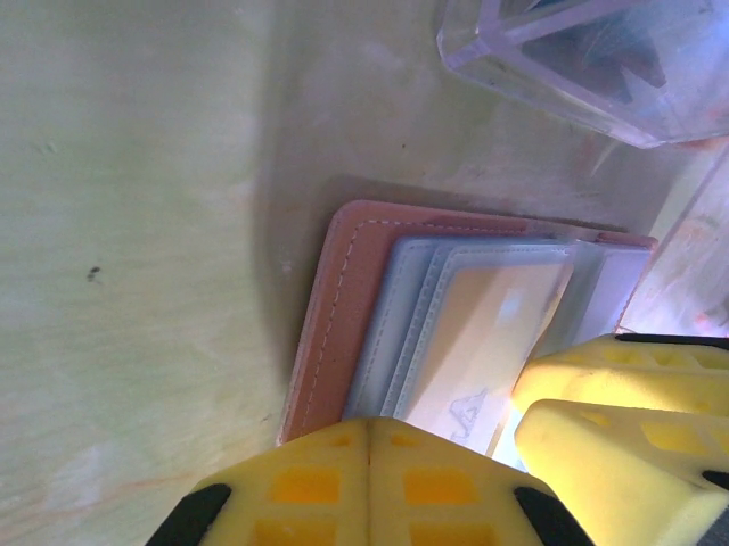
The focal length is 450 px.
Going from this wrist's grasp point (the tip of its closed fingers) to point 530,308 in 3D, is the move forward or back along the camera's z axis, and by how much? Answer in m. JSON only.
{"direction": "forward", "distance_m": 0.020}

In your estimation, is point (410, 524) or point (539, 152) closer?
point (410, 524)

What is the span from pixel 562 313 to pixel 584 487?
0.05 m

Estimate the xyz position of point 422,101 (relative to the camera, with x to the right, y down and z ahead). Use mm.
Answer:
(10, -29, 76)

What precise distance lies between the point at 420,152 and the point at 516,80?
0.03 m

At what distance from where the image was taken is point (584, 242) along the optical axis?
4.88 inches

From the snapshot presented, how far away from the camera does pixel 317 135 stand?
6.6 cm

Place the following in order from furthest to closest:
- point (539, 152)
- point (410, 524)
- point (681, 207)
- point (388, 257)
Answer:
1. point (681, 207)
2. point (539, 152)
3. point (388, 257)
4. point (410, 524)

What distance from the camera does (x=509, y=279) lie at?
0.10 metres

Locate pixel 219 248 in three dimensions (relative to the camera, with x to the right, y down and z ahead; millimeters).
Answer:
(-21, -3, 64)

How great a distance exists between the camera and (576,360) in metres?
0.13

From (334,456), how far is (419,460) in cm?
1.4

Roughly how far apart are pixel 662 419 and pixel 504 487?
0.190 feet

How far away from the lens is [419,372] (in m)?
0.10

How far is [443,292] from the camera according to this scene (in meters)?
0.09

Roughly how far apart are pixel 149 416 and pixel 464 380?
7.0 centimetres

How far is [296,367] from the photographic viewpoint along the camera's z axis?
0.08 metres

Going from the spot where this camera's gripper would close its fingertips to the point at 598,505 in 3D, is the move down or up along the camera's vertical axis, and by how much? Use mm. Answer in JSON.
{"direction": "down", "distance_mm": 19}

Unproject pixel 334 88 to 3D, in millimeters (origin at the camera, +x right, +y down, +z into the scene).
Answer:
(-4, -27, 65)

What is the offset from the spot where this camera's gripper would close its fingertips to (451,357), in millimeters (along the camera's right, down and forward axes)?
(18, -11, 5)

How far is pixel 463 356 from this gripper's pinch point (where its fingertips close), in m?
0.03

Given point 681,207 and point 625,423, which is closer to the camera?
point 625,423

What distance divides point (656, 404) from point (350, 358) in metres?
0.09

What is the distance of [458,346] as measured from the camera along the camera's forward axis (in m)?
0.10

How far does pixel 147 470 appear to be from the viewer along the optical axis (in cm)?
7.2

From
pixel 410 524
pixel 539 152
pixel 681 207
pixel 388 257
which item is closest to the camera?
pixel 410 524
